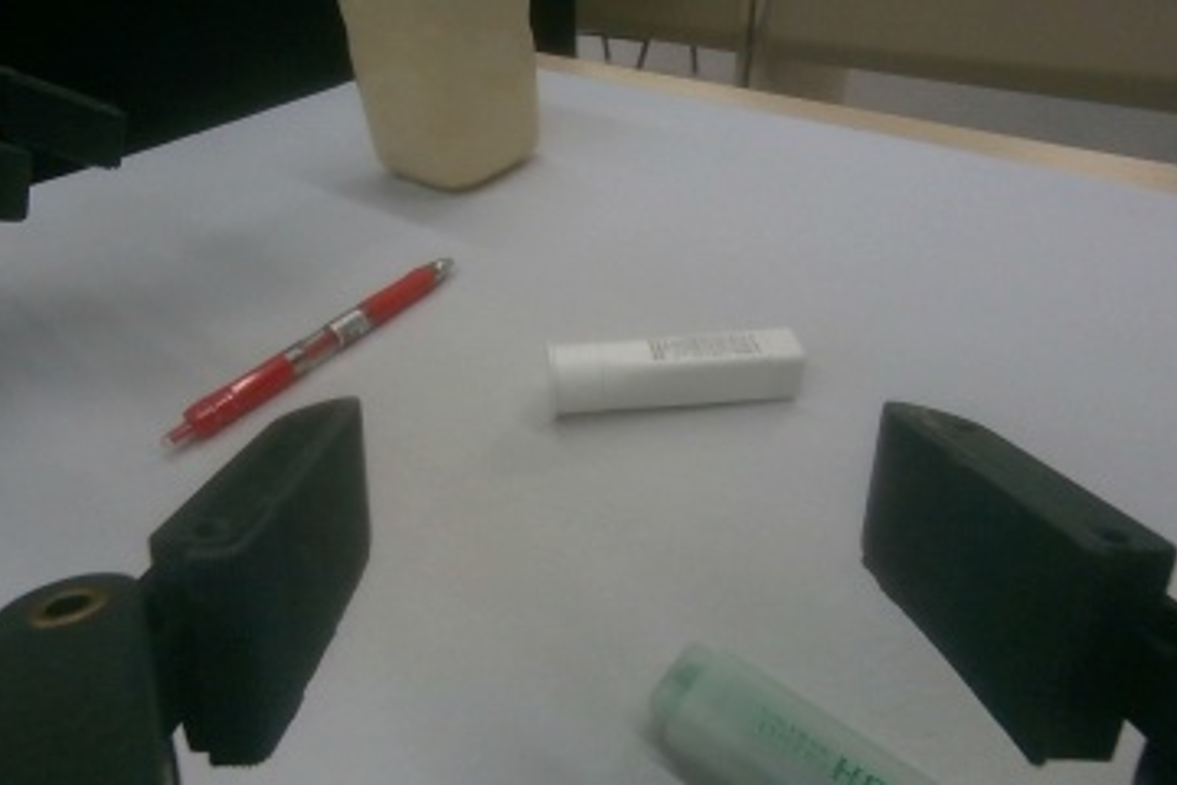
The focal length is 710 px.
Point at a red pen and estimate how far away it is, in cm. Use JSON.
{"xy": [243, 397], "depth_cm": 26.8}
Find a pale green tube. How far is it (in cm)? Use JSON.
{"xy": [747, 734], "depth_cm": 15.2}
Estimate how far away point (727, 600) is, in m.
0.195
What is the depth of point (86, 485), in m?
0.247
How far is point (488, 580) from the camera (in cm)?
20.6
